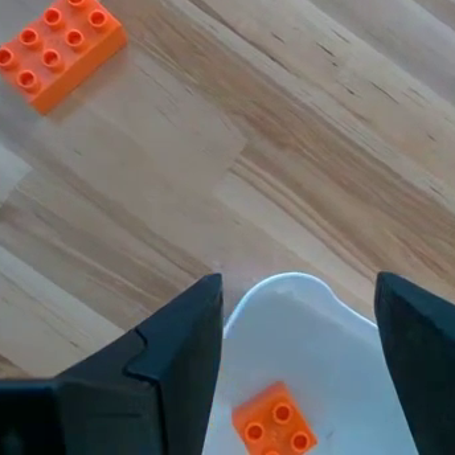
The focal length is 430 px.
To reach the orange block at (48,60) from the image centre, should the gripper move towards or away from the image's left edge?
Towards
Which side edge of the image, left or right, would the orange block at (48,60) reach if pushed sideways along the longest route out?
Right
